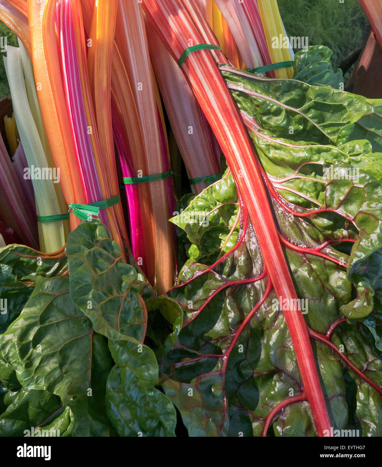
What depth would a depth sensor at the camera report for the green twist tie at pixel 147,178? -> about 539 mm
